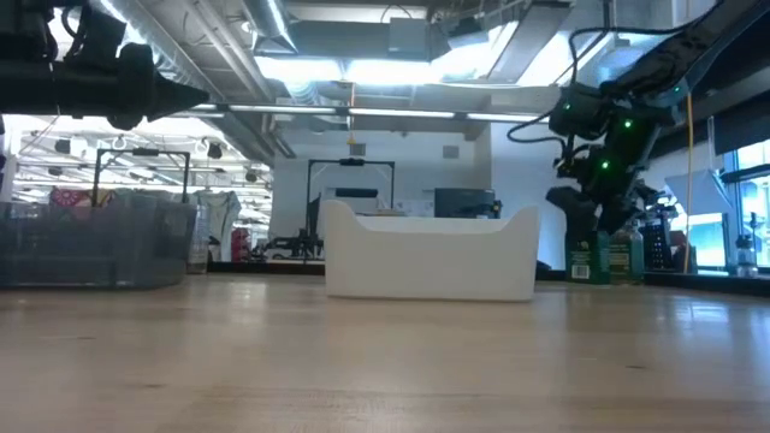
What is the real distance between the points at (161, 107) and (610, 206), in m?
0.63
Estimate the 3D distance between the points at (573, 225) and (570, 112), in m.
0.16
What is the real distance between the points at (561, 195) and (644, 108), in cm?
14.4
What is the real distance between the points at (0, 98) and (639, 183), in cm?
79.1
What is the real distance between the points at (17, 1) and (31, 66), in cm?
6.6
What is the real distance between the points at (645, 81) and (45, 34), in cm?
68.5
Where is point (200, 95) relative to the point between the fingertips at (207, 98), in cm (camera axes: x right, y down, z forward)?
-0.3, 0.1, -1.3
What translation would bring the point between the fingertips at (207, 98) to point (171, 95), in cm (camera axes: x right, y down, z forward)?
-2.6, 0.9, -3.9
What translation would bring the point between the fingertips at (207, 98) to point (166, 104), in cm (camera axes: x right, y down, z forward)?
-2.8, 2.2, -4.7
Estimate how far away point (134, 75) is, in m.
0.39
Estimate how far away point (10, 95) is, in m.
0.39
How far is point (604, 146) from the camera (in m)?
0.53
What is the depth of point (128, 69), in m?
0.39
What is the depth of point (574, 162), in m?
0.57
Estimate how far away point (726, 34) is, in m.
0.45
